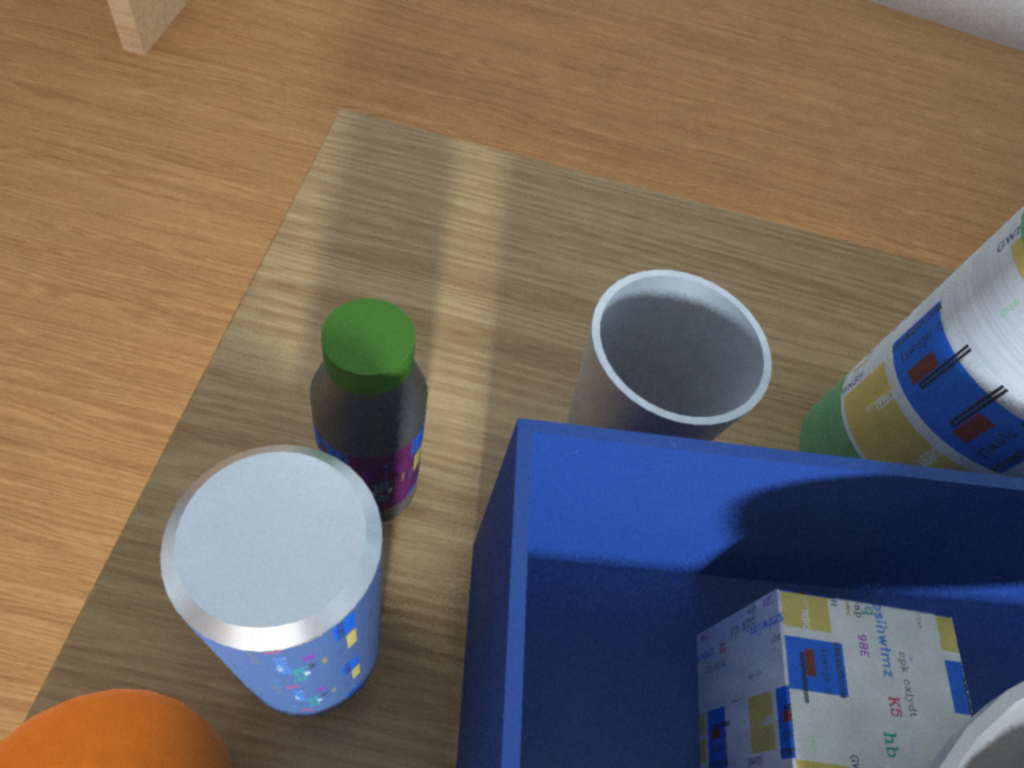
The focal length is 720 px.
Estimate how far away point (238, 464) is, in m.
0.18
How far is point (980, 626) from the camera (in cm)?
33.8
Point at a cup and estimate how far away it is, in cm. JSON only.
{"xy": [670, 358], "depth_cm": 32.0}
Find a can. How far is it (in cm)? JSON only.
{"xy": [281, 574], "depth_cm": 17.2}
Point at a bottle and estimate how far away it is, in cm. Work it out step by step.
Location: (371, 399)
Edges: (311, 403), (425, 415)
Apparent size = sqrt((425 - 311)^2 + (415 - 403)^2) = 115 px
Actual size ≈ 4.0 cm
Distance = focal length * actual size / apparent size = 720 * 4.0 / 115 = 25.0 cm
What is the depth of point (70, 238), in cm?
130.6
